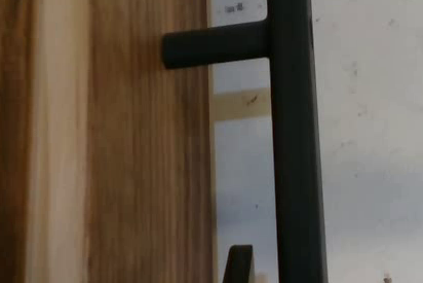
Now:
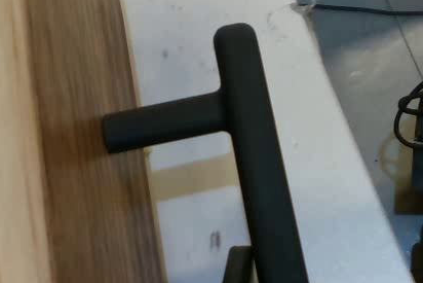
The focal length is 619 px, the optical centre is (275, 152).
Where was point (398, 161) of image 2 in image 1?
out of view
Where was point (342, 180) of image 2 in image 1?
out of view
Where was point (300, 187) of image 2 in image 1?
out of view
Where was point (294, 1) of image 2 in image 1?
out of view
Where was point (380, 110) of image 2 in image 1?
out of view
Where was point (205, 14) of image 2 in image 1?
out of view
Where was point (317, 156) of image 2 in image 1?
out of view
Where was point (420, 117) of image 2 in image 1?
out of view
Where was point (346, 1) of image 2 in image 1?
out of view
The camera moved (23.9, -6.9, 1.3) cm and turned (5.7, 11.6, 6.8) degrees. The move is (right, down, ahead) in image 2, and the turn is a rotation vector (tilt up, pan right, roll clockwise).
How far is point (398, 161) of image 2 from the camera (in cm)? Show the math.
Match in image 1: out of view, so can't triangulate
Depth ≈ 101.7 cm
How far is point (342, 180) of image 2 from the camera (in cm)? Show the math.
Match in image 1: out of view, so can't triangulate
Depth ≈ 28.1 cm
